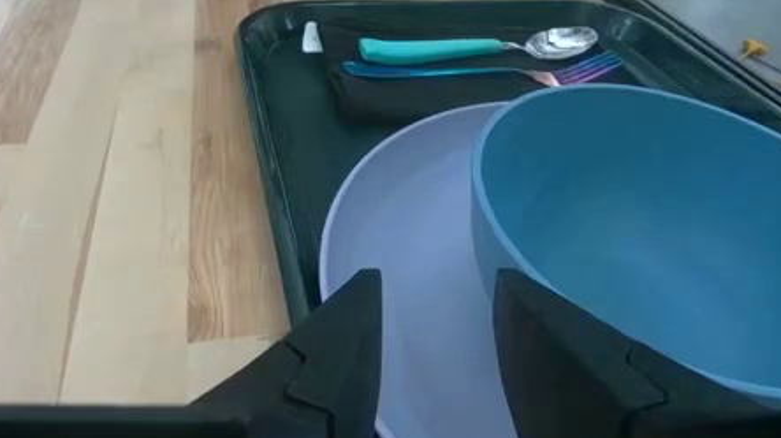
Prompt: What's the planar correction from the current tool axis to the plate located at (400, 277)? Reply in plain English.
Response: The alignment correction needed for the plate located at (400, 277) in the end effector's frame is 4 mm to the left and 74 mm down.

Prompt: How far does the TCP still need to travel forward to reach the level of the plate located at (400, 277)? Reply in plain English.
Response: Measured along the approach axis, the fingertips are short of the plate located at (400, 277) by 136 mm.

